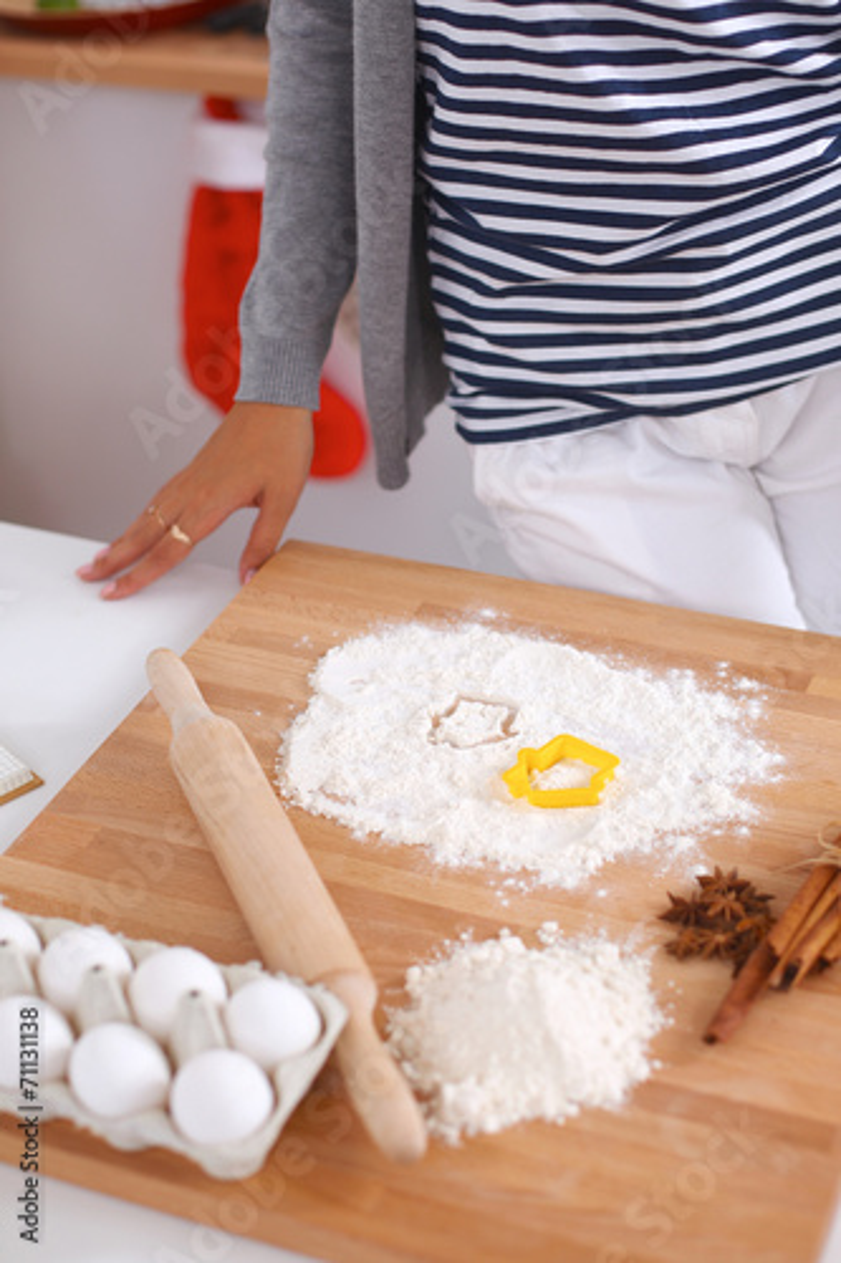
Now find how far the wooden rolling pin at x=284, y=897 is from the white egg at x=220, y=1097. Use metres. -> Approx. 0.15 metres
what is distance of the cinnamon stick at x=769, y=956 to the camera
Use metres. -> Approx. 1.16 metres
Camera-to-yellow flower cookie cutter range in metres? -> Approx. 1.32 metres
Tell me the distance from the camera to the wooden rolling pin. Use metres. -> Approx. 1.15 metres
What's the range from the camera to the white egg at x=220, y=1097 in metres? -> Approx. 1.02 metres
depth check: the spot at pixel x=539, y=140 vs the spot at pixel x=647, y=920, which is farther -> The spot at pixel x=539, y=140
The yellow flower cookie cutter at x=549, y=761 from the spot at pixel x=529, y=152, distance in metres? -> Approx. 0.44 metres
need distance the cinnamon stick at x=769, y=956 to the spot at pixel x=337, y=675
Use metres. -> Approx. 0.39 metres
